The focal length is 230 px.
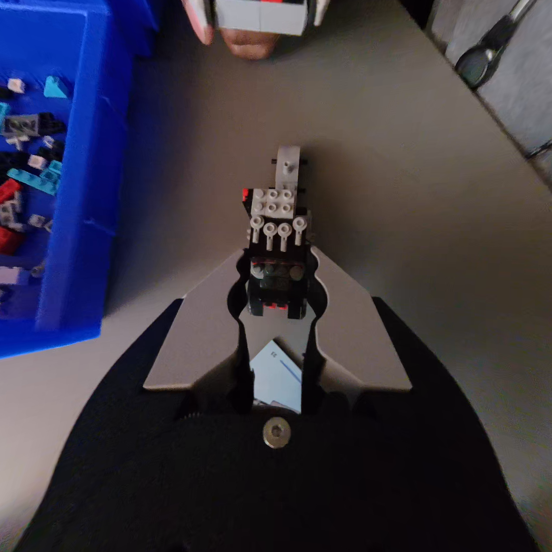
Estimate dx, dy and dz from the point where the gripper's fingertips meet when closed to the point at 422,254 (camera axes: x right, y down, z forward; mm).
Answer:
(116, -1, 31)

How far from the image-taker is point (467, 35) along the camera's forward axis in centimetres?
20.9

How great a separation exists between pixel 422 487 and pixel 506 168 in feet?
0.888

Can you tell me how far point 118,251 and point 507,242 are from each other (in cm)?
30.6

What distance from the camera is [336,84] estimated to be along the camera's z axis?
207 mm

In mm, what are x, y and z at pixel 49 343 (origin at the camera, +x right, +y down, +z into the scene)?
(-102, 30, 104)

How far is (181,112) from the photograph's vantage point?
193 millimetres

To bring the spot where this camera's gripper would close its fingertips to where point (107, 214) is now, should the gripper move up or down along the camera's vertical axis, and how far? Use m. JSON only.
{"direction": "up", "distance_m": 0.021}

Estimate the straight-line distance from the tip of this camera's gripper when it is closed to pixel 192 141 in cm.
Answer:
12.1

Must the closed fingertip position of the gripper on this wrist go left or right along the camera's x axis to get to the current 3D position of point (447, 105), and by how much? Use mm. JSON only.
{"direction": "right", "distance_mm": 155}

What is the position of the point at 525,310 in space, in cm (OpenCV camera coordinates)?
(19.5, 2.7, 18.1)

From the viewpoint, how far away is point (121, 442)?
0.052 m

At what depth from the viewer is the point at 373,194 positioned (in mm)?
190

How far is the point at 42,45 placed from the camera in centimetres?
15.9

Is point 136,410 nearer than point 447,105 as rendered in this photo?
Yes

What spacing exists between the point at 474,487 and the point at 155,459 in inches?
2.49

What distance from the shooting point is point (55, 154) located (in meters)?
0.173

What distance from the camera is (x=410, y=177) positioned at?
0.195m

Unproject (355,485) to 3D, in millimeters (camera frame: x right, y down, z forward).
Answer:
(15, 39, 43)

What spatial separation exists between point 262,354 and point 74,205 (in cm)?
13.9

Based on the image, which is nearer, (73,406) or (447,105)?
(73,406)

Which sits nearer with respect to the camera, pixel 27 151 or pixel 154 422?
pixel 154 422

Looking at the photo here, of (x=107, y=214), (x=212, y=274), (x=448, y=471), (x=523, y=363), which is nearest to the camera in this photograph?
(x=448, y=471)

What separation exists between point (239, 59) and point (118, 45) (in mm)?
97

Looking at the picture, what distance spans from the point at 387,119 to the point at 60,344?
0.278m

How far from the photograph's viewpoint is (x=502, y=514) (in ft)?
0.140

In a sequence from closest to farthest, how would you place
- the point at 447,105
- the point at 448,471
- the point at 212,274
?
the point at 448,471 → the point at 212,274 → the point at 447,105
